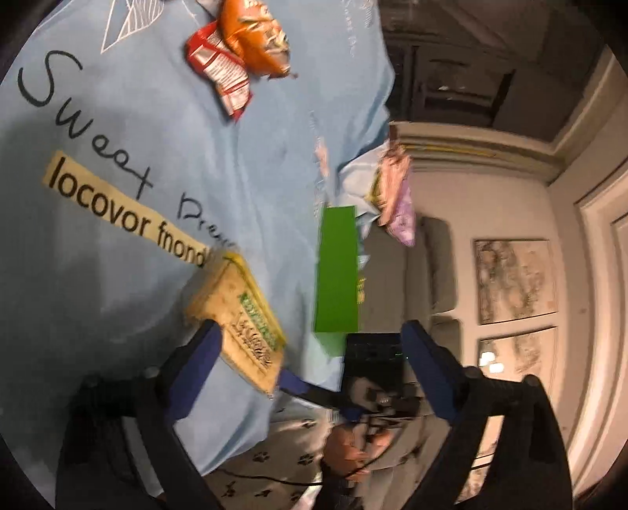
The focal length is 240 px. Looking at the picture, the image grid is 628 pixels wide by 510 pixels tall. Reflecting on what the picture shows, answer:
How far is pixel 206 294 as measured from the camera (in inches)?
4.52

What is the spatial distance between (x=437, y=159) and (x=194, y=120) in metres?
1.658

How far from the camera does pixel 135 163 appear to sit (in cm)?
7.7

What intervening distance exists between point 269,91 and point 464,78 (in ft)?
4.876

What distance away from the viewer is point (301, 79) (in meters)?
0.341

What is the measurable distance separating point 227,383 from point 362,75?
27.72 inches

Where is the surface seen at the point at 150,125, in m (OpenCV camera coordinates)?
(-0.077, -0.062, 0.081)

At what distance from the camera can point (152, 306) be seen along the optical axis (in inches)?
3.49

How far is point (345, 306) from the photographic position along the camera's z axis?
0.367m

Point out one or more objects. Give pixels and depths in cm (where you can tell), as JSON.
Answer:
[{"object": "pink-purple bag", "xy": [405, 217], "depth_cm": 109.1}, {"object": "orange snack bag", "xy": [252, 35]}, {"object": "red wrapper", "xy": [221, 66], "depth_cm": 11.3}, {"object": "green box", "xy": [336, 270], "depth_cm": 40.4}, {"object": "light blue cloth", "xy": [137, 275], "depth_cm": 8.1}]

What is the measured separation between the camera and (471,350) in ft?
3.928

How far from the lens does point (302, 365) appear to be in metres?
0.314

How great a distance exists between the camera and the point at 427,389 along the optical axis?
79mm

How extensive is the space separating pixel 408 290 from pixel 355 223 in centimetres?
81.3

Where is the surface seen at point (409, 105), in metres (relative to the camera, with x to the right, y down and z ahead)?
(0.610, -0.964, 1.235)

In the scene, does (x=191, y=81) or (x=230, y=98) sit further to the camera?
(x=230, y=98)

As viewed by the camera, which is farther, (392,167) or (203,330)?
(392,167)

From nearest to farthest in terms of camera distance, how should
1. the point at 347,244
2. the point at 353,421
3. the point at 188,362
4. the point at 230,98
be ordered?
1. the point at 188,362
2. the point at 230,98
3. the point at 353,421
4. the point at 347,244
